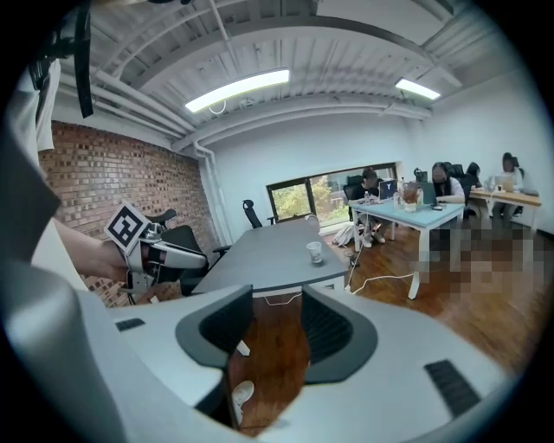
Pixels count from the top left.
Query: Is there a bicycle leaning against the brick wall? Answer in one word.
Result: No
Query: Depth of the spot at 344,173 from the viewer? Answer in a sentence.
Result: From the viewpoint of this photo, the spot at 344,173 is 276 cm away.
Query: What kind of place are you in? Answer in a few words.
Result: An office-like room with desks
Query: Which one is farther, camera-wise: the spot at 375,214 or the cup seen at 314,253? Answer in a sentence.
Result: Comparing the cup seen at 314,253 and the spot at 375,214, the more distant object is the spot at 375,214.
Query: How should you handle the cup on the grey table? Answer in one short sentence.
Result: Grip it gently around its sides and keep it upright so that it doesn't get crushed or spill.
